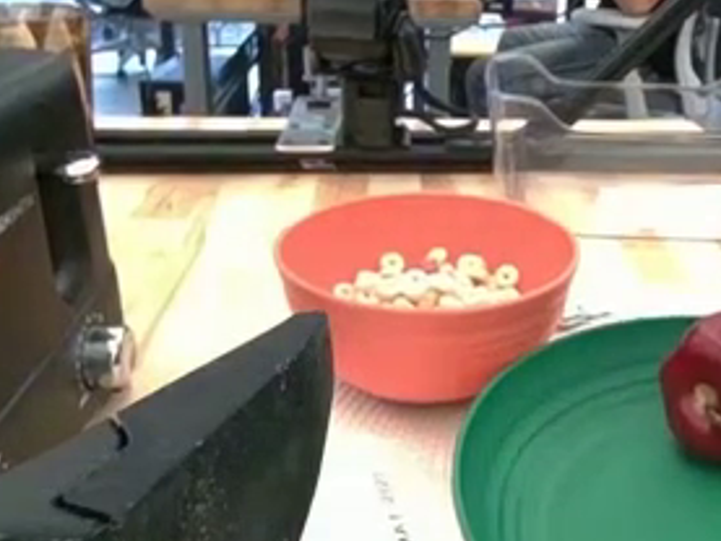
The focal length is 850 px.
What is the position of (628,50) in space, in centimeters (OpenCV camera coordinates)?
(23.6, -19.4, 70.5)

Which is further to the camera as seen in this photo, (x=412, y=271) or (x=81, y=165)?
(x=412, y=271)

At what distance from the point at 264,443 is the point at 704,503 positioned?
0.30 m

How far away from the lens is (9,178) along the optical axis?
1.073 ft

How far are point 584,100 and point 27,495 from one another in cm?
67.3

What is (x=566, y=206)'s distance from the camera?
63.7 centimetres

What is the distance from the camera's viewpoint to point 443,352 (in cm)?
36.8

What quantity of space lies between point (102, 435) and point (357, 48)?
25.97 inches

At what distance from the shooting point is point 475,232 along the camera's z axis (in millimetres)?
481

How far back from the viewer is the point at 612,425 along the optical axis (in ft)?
1.22

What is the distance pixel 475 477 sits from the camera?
0.33 m

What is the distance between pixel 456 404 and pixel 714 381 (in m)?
0.13

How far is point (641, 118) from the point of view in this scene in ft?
2.29

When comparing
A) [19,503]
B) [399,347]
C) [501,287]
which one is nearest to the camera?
[19,503]

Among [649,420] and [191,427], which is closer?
[191,427]

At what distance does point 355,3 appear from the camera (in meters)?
0.68

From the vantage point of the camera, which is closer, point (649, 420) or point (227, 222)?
point (649, 420)

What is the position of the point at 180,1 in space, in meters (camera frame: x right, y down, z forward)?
(-0.374, -0.574, 1.836)

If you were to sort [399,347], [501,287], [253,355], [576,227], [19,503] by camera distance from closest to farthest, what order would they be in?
1. [19,503]
2. [253,355]
3. [399,347]
4. [501,287]
5. [576,227]

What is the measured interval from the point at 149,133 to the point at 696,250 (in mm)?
496

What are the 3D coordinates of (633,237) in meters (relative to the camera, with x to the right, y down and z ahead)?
(0.211, -0.024, 0.627)

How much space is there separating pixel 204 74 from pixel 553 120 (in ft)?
4.94

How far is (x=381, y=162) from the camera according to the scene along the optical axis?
0.76 m
